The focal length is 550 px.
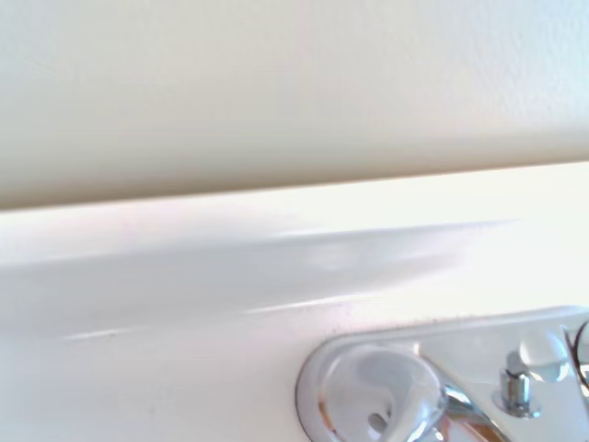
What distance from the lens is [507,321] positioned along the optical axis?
0.326 meters

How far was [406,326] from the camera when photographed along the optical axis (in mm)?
318

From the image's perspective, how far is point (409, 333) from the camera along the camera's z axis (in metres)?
0.313

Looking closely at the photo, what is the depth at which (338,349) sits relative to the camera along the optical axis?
30.0cm

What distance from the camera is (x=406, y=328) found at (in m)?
0.316

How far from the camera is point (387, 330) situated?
0.315 m
